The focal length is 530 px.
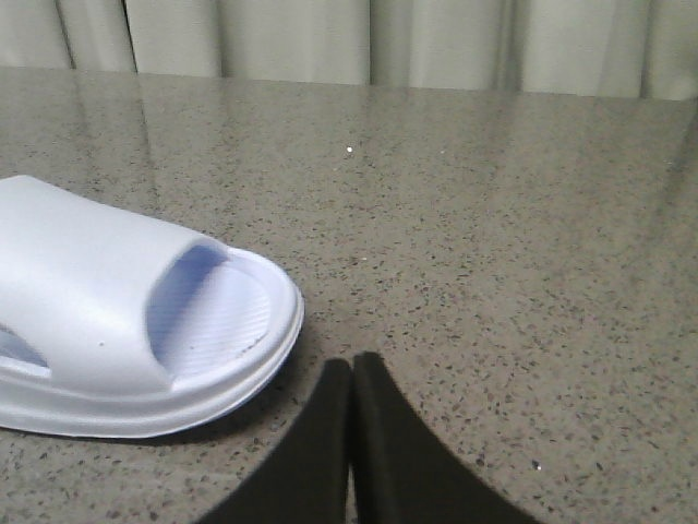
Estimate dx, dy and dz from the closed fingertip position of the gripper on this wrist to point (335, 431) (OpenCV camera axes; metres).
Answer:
(-0.003, -0.004, -0.034)

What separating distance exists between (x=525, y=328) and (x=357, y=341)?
7.5 centimetres

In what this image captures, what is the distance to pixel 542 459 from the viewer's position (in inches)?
6.94

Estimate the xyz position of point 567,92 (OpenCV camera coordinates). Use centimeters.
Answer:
(23.1, -17.1, 58.0)

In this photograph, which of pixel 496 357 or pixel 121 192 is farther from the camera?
pixel 121 192

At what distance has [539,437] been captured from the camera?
0.184 meters

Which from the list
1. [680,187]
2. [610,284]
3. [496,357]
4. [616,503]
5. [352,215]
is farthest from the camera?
[680,187]

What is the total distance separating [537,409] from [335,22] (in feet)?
1.596

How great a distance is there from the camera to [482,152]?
422 mm

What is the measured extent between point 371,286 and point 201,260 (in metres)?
0.081

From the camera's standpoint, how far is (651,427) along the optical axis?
0.621ft

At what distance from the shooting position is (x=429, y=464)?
0.239 feet

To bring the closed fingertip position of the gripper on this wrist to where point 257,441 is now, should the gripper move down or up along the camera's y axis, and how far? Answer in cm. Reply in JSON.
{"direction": "down", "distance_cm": 3.2}

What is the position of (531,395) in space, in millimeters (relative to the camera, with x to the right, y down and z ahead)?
(67, 54, 200)

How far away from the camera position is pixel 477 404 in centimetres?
19.6

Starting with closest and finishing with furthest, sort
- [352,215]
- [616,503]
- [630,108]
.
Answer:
[616,503] < [352,215] < [630,108]

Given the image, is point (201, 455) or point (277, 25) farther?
point (277, 25)

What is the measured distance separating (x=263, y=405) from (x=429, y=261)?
12.4 centimetres

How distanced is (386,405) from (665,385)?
0.165 meters

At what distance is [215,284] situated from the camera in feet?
0.732

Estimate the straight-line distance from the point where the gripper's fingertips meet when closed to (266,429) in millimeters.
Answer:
78

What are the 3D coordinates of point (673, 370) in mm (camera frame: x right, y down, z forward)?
(128, 48, 215)

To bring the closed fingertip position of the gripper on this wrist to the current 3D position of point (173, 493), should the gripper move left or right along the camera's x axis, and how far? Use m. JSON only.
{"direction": "left", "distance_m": 0.054}

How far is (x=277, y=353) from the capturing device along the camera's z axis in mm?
178

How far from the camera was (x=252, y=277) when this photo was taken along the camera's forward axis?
224mm

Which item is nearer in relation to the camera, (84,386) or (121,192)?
(84,386)

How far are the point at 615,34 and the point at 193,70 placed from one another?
450mm
